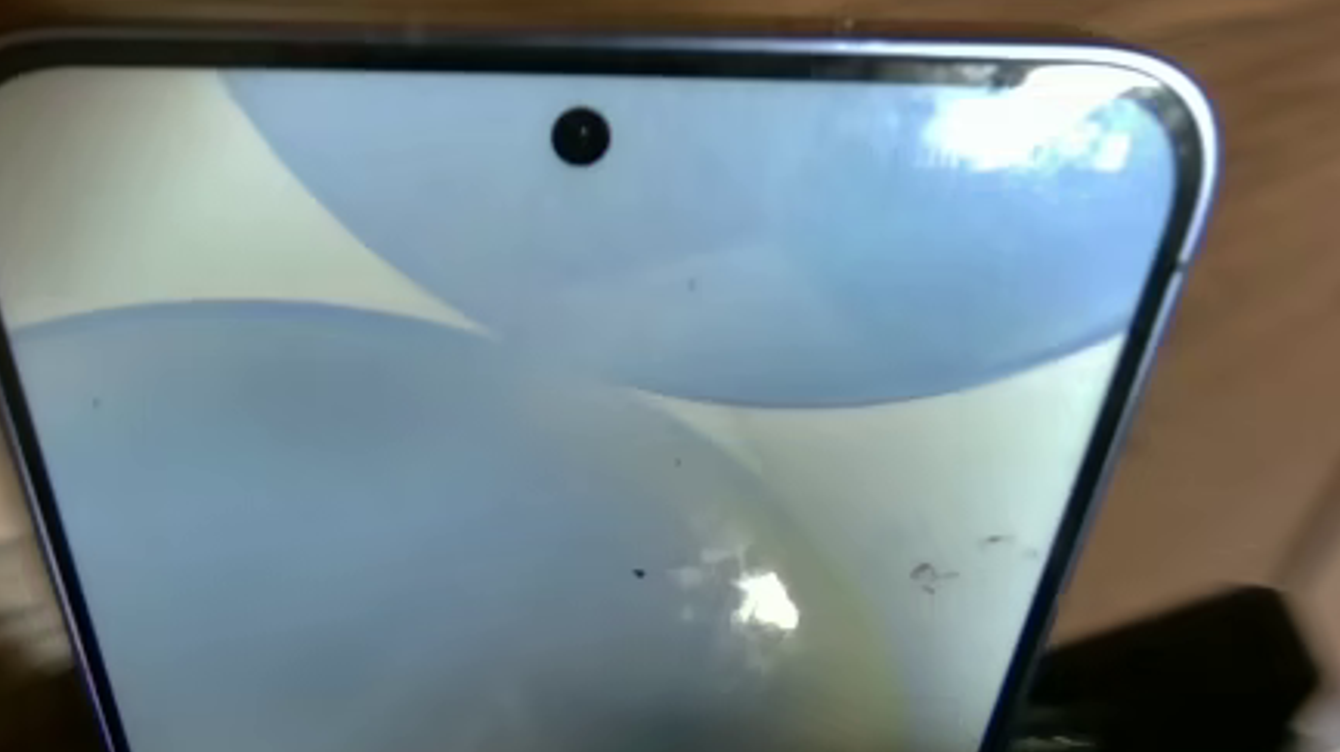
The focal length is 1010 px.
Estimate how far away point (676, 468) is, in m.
0.074
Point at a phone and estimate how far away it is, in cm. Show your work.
Position in the image: (567, 363)
Edge pixels: (38, 521), (1084, 521)
Size in pixels = 1084 - 38 = 1046 px
Actual size: about 7.9 cm
Distance = focal length * actual size / size in pixels = 1010 * 7.9 / 1046 = 7.6 cm
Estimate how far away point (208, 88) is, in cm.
6.3
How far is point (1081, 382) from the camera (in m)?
0.070
